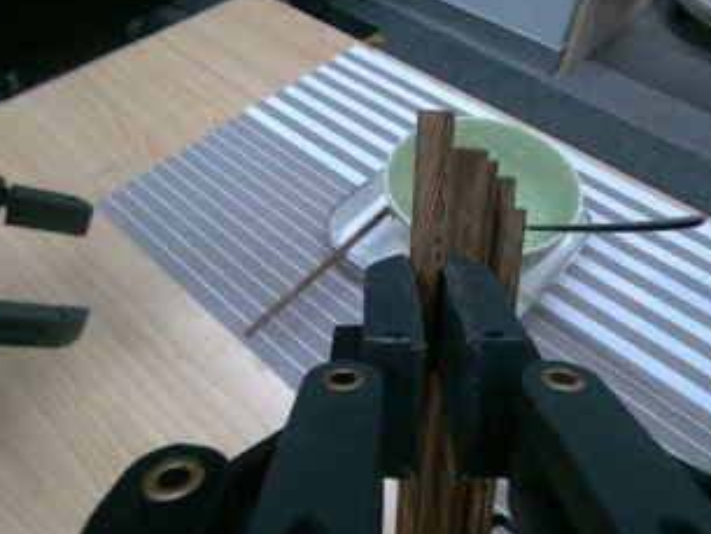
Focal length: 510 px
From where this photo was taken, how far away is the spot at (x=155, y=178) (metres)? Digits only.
0.414
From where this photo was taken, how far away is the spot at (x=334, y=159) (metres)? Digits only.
0.421
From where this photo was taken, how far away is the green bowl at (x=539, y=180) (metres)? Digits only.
0.333
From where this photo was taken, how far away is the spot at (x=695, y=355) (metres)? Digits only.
0.306
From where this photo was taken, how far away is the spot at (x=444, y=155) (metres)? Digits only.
0.093
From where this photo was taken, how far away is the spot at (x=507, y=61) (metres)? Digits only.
1.532
